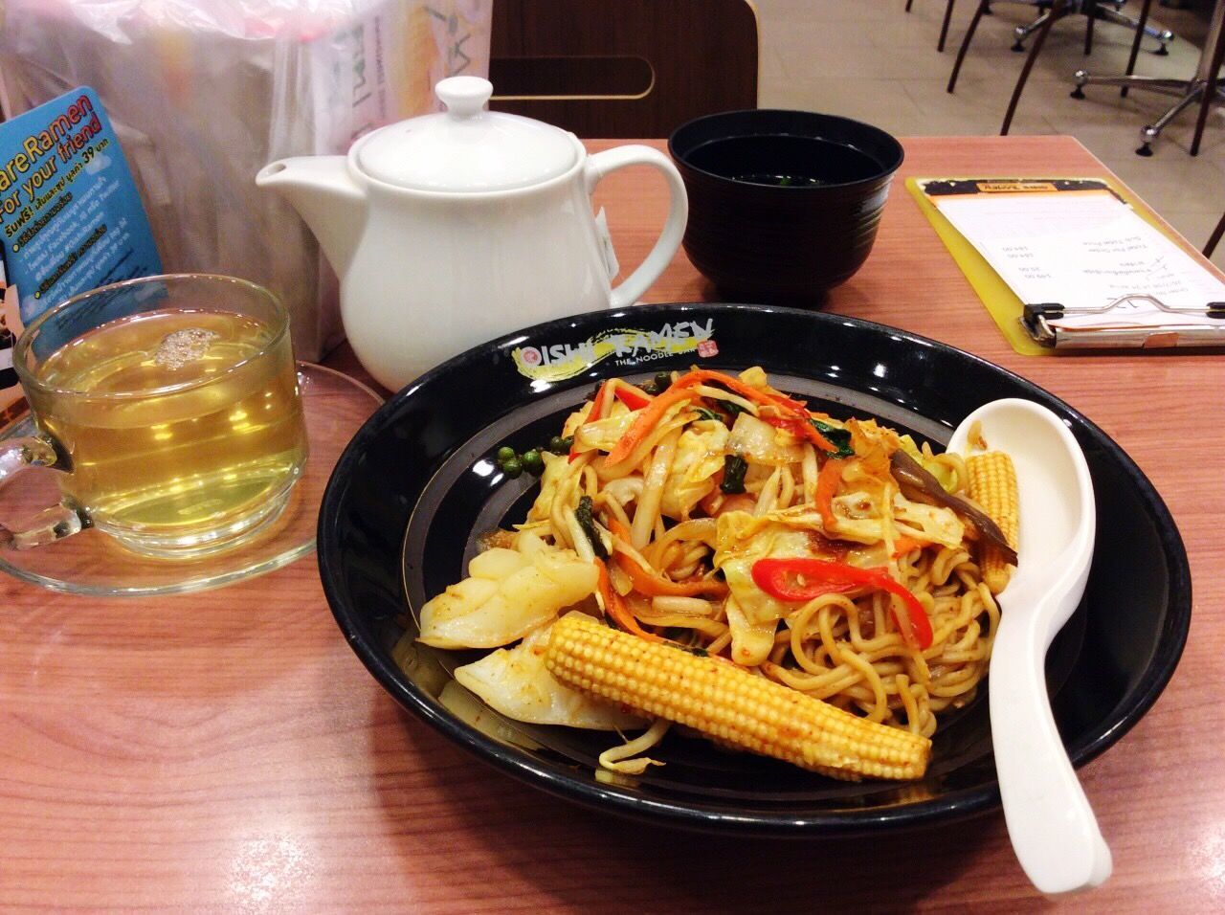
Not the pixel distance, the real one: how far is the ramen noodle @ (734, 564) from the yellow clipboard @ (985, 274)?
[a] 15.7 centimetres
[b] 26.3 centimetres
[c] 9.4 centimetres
b
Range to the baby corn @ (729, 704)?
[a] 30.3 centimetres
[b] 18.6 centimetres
a
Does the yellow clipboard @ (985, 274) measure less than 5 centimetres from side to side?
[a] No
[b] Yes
a
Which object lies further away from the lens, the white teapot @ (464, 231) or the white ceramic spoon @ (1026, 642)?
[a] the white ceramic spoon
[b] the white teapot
b
